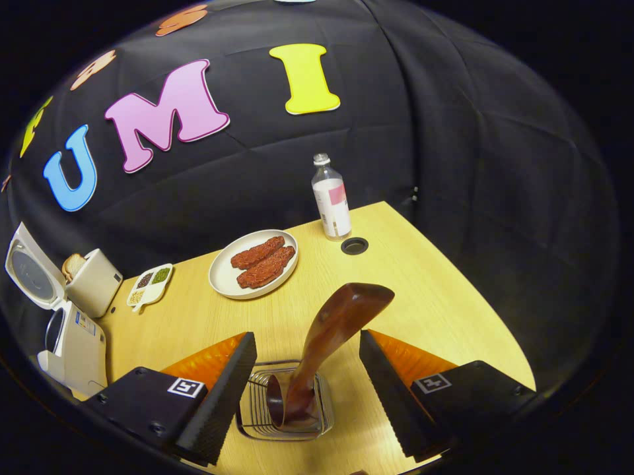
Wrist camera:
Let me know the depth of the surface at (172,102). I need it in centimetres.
Roughly 35.7 centimetres
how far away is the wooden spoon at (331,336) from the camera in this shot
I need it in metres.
Roughly 0.106 metres
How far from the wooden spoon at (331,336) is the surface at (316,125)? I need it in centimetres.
Roughly 61.0 centimetres
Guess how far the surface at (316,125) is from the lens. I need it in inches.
Roughly 21.3 inches
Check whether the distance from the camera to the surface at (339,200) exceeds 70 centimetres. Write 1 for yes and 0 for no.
0
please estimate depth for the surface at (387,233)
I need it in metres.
Roughly 0.441 metres
